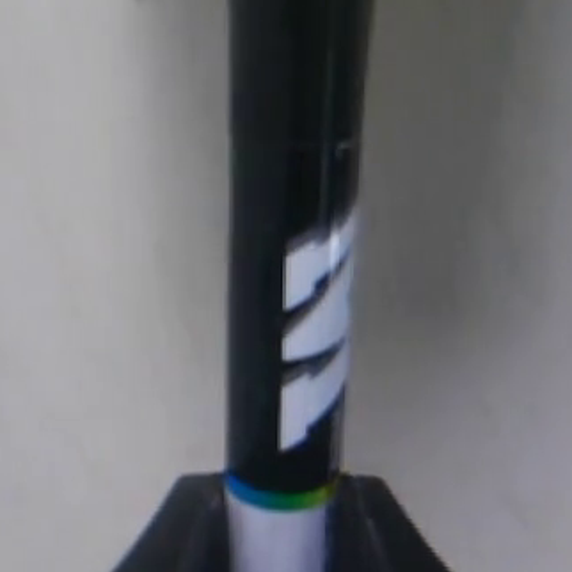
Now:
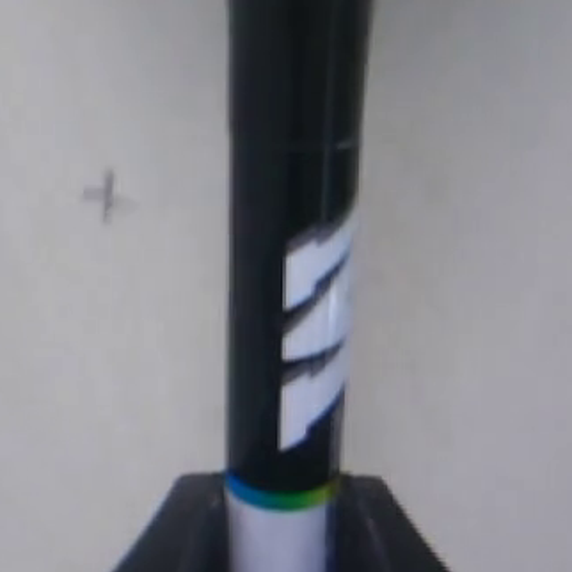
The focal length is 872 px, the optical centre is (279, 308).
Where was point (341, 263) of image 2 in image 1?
moved
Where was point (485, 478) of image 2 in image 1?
out of view
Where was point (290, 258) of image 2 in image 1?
moved
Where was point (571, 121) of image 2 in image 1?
out of view
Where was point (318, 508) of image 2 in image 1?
moved
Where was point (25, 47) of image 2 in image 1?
out of view
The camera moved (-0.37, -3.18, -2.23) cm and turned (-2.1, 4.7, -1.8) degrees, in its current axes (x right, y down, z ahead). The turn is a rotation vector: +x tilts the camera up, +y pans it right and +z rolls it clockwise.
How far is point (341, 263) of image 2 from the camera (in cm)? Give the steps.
In image 1: it moved, so can't triangulate
Depth by eye ≈ 9.3 cm
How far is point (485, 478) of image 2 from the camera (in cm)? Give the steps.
In image 1: out of view, so can't triangulate
Depth by eye ≈ 17.0 cm
